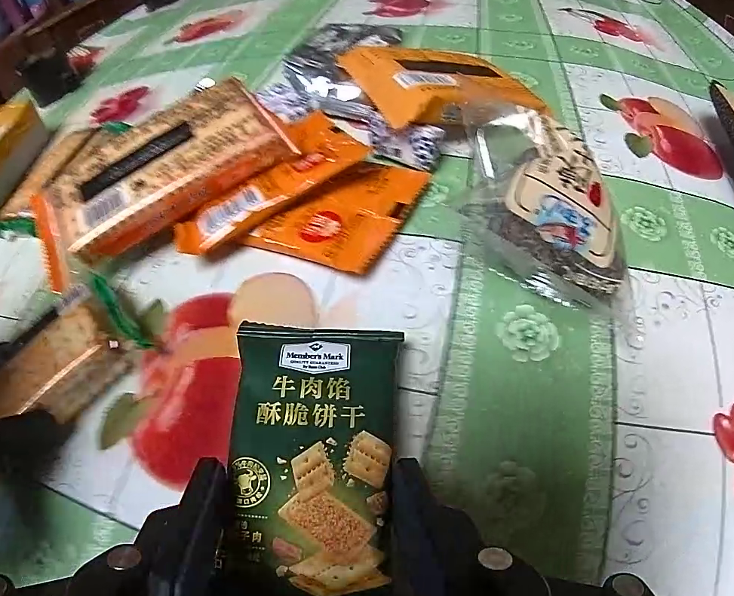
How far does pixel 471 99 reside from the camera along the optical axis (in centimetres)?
20.1

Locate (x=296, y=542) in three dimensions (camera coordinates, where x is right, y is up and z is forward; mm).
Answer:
(-16, -62, 104)

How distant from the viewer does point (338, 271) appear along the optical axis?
0.182 metres

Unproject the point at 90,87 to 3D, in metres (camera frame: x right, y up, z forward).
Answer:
(-0.273, 0.228, 0.381)

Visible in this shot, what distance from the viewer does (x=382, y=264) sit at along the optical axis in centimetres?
18.1

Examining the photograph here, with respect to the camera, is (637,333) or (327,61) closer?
(637,333)

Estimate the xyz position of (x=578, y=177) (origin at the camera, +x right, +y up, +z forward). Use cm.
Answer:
(7.4, 4.3, 14.5)

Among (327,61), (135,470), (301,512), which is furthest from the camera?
(327,61)

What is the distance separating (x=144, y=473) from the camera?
0.136 meters

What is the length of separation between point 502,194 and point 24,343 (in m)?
0.189

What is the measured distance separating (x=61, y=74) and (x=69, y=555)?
0.473 metres

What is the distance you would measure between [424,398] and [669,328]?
102 millimetres

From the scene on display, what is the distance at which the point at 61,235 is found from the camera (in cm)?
17.2

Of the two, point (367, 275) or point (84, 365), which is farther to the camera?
point (367, 275)

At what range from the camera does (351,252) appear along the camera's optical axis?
17.4 cm

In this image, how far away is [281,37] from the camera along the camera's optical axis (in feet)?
1.171

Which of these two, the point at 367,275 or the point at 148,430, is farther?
the point at 367,275

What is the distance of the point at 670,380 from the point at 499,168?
99mm

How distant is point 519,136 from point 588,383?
9.3cm

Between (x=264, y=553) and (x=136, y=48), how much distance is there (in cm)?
54.0

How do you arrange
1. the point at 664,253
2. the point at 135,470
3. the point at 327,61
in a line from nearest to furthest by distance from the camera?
1. the point at 135,470
2. the point at 664,253
3. the point at 327,61

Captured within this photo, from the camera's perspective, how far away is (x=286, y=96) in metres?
0.248

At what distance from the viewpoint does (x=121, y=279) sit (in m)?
0.195
